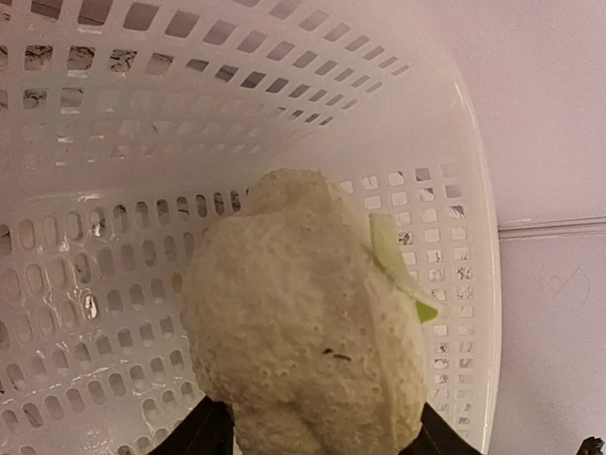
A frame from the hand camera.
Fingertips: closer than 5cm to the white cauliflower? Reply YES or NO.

YES.

